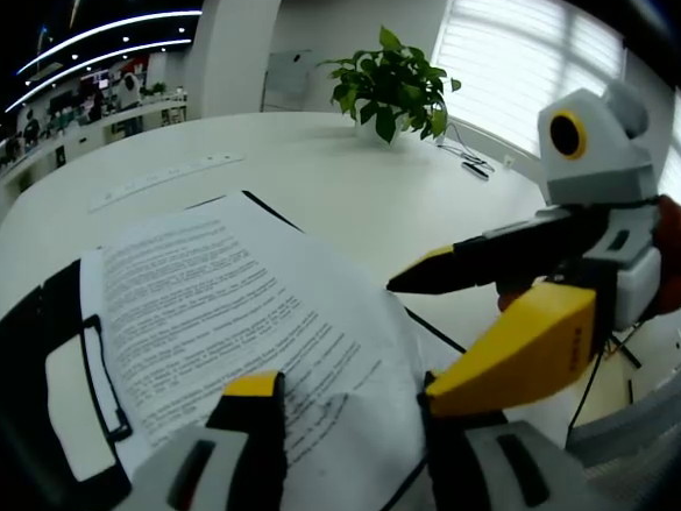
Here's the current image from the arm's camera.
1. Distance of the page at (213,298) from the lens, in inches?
It's about 6.0 inches away.
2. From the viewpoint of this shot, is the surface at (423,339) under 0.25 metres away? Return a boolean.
True
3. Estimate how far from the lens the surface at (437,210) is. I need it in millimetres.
Around 360 millimetres.
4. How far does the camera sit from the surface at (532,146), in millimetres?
Maybe 1463 millimetres.
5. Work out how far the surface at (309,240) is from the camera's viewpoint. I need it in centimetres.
The depth is 22.8 centimetres.
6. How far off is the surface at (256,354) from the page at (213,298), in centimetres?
5.4 centimetres
